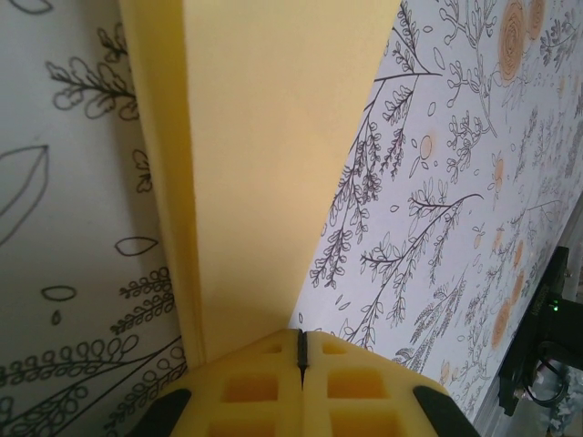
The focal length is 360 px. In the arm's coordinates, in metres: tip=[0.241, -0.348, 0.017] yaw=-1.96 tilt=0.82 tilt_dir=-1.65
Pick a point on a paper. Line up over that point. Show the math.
Paper: pixel (282, 70)
Where the gripper would land: (291, 343)
Error right in the picture ≈ -0.014 m
Error up in the picture ≈ 0.067 m
Picture right, in the arm's axes = (cos(yaw), sin(yaw)) = (cos(-1.96), sin(-1.96)) = (-0.379, -0.925)
Picture up, in the arm's axes = (-sin(yaw), cos(yaw)) = (0.925, -0.379)
Move = error right · picture right + error up · picture up = -0.014 · (-0.379, -0.925) + 0.067 · (0.925, -0.379) = (0.067, -0.012) m
Target = tip + move = (0.241, -0.348) + (0.067, -0.012) = (0.308, -0.360) m
Distance to move = √(0.067² + (-0.012)²) = 0.068 m
Lined up before moving (within 0.02 m)? 0.068 ≥ 0.02, so no
